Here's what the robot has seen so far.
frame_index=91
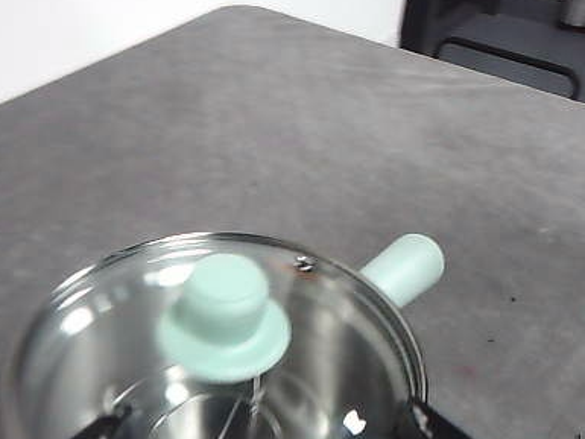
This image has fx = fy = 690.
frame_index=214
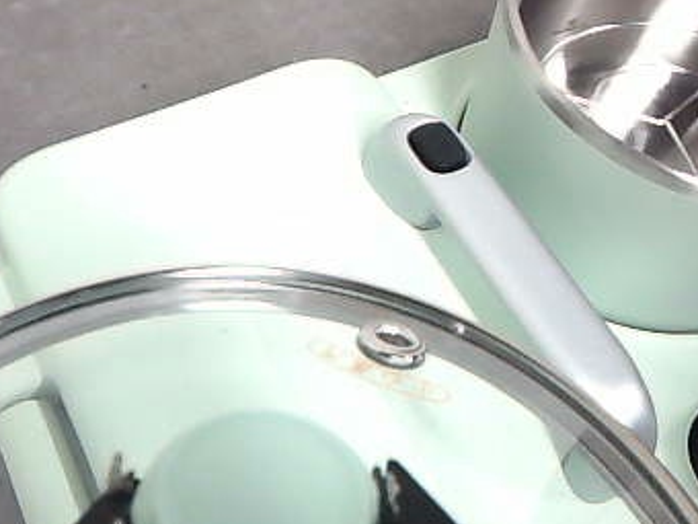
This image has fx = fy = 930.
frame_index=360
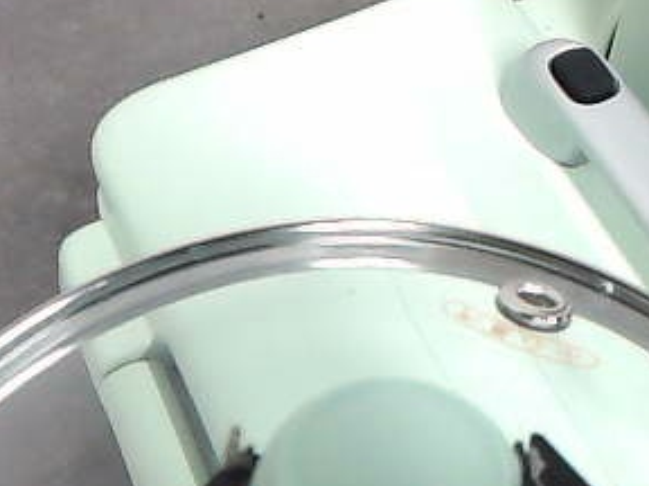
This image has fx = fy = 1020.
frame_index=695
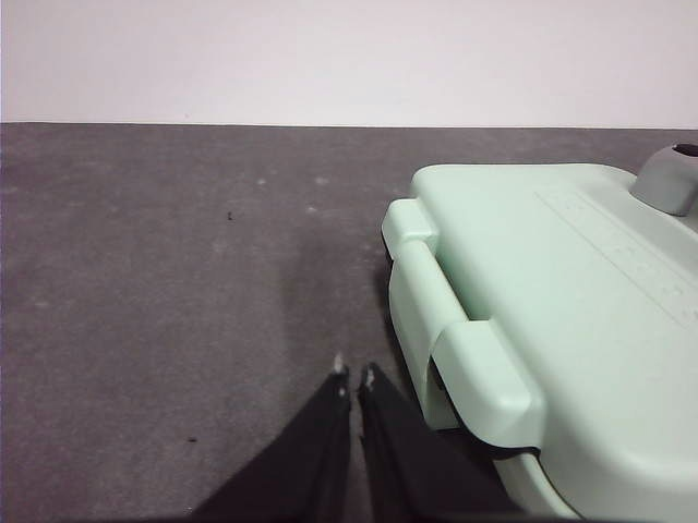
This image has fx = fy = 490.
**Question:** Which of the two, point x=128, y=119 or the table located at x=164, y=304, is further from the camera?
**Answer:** Point x=128, y=119

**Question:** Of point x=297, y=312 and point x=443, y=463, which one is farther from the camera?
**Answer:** Point x=297, y=312

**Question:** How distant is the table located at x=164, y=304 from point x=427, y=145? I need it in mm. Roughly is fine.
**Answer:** Roughly 435 millimetres

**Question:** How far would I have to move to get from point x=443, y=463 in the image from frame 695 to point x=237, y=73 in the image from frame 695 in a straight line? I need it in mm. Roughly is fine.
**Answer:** Roughly 653 millimetres

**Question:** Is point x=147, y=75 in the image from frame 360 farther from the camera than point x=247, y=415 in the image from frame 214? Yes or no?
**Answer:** Yes

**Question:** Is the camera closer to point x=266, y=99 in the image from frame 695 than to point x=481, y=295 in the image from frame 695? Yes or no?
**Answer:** No

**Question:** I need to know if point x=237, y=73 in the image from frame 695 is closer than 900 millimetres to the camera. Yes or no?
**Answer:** Yes

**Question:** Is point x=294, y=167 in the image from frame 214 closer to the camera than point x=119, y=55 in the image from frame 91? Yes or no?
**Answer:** Yes

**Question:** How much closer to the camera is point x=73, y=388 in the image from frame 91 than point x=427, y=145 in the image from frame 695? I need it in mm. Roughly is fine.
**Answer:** 385 millimetres

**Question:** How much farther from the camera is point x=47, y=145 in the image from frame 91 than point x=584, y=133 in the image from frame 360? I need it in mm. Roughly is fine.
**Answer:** 359 millimetres

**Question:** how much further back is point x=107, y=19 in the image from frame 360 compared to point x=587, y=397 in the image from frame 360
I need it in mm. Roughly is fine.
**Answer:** Roughly 217 millimetres

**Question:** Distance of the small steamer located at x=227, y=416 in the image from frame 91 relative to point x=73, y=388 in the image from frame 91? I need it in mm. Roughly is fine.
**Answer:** Roughly 81 millimetres

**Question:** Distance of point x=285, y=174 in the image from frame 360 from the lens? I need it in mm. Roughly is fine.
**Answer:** Roughly 338 millimetres

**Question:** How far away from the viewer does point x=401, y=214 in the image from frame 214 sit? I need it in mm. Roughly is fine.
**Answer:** Roughly 346 millimetres

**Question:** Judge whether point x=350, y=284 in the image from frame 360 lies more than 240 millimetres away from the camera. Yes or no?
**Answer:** Yes

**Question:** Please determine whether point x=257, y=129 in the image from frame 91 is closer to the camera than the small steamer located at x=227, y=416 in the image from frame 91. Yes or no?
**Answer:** No

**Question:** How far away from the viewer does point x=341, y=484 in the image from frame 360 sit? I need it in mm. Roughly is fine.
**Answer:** Roughly 106 millimetres

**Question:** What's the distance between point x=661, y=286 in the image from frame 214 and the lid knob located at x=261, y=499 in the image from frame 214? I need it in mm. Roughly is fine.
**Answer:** Roughly 271 millimetres

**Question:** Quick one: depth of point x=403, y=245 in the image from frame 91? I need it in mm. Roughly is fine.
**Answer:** Roughly 383 millimetres

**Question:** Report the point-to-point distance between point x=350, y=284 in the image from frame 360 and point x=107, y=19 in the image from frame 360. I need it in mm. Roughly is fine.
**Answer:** Roughly 249 millimetres

